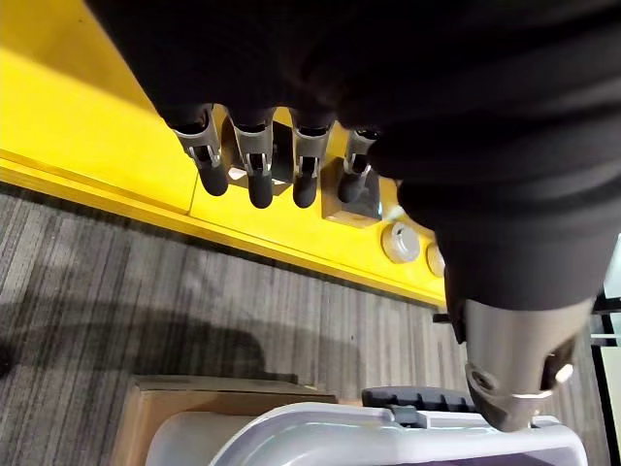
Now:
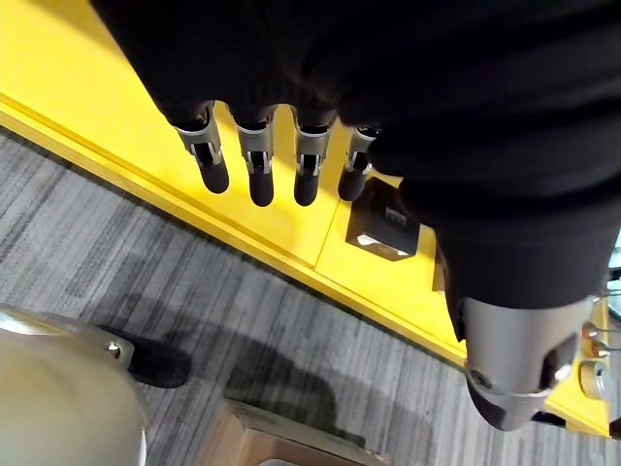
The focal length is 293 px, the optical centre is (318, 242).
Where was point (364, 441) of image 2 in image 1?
[296, 377]
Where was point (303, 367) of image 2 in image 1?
[220, 325]
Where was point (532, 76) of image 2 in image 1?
on the gripper
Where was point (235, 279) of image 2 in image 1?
[121, 250]
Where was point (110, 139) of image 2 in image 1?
out of view
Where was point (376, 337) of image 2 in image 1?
[293, 280]
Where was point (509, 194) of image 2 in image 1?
on the gripper
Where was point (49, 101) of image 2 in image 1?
out of view
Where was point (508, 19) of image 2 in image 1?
on the gripper
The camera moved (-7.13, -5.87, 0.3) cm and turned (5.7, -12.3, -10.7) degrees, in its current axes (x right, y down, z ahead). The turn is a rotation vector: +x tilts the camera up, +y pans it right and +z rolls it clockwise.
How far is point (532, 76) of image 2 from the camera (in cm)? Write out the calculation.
In image 1: it moves with the camera, so can't triangulate
Depth by eye ≈ 4.5 cm
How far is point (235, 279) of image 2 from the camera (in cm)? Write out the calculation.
In image 1: (121, 250)
Lens distortion: small
With the camera's turn undone = (121, 250) rotated by (-5.7, 12.3, 10.7) degrees = (201, 249)
Disparity in x = 201 − 235 = -34 px
Pixels from centre = 201 − 318 = -117 px
Depth = (focal length × move right − pixels from centre × move ahead) ÷ disparity = (293 × (-7.13) − (-117) × 0.3) ÷ (-34) = (-2089.09 − (-35.1)) ÷ (-34) = -2053.99 ÷ (-34) = 60.4 cm
